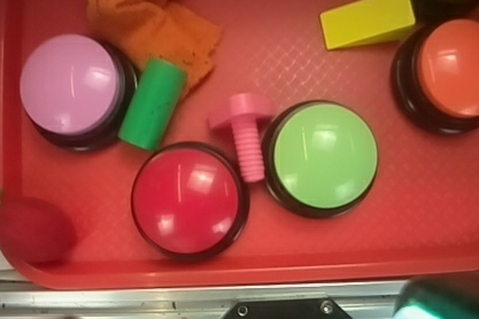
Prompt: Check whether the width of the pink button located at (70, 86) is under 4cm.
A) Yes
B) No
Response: B

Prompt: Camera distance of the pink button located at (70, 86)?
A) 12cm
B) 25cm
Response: B

